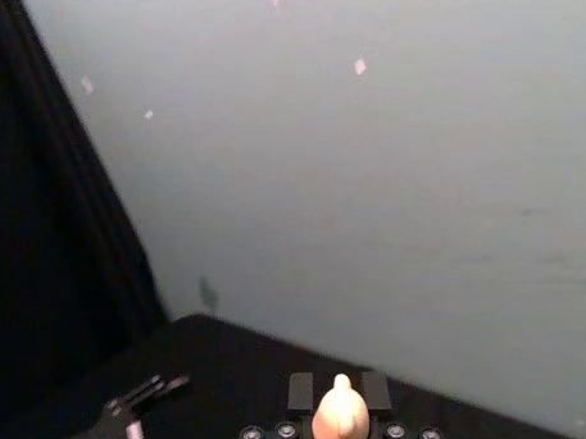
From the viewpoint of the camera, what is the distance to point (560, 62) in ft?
1.073

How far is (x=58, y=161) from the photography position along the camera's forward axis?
3.138 ft

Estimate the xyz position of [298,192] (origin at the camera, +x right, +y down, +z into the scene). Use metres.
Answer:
(0.007, -0.031, 0.593)

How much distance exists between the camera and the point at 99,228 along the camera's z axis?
39.15 inches

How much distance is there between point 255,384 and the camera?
2.209 ft

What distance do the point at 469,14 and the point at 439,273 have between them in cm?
23.6

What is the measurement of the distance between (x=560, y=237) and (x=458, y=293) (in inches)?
4.86

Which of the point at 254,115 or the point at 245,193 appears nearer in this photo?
the point at 254,115

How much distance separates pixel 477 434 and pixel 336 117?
33.7 centimetres

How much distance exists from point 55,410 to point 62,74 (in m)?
0.599

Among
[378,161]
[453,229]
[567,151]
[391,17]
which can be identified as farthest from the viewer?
[378,161]

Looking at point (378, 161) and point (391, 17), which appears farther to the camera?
point (378, 161)

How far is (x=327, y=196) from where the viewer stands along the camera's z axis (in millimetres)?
557

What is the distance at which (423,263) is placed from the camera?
49.3 centimetres

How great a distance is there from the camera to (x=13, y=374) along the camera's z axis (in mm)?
928

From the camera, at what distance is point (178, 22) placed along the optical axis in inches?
24.64

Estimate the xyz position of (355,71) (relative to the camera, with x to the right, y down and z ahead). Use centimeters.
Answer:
(5.7, -13.4, 45.6)

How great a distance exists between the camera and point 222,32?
57.2 centimetres

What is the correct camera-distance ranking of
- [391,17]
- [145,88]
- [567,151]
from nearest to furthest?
[567,151]
[391,17]
[145,88]

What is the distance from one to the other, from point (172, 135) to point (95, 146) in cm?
31.3

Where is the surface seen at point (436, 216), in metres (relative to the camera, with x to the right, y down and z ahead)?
(0.132, -0.002, 0.458)

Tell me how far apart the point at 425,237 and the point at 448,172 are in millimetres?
77

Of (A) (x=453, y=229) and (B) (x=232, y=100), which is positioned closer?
(A) (x=453, y=229)
